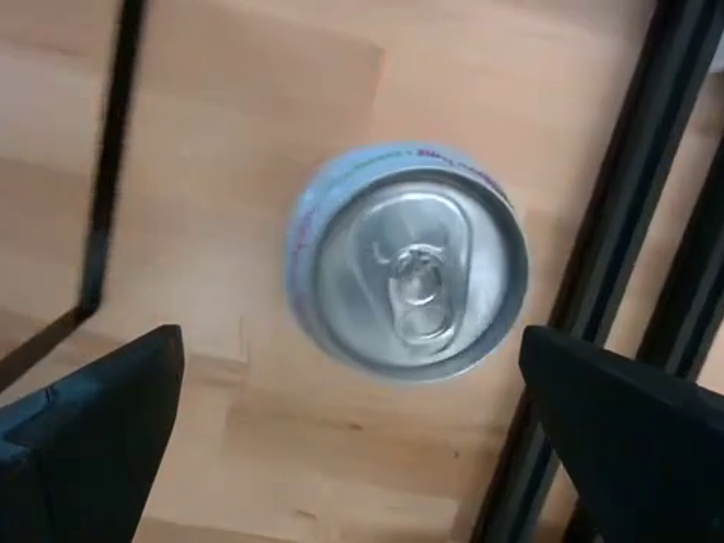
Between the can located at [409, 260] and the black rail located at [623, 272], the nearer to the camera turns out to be the can.
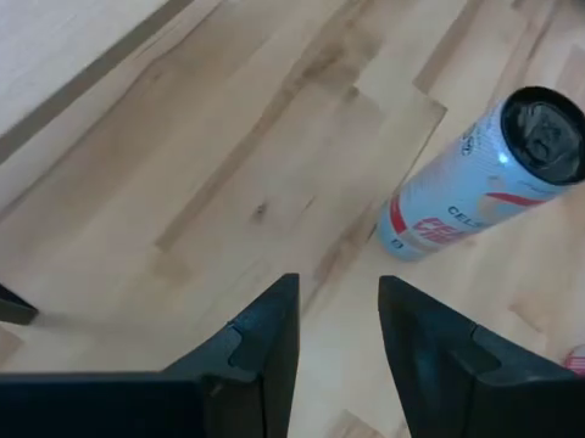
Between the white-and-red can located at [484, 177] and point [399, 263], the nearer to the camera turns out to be the white-and-red can located at [484, 177].
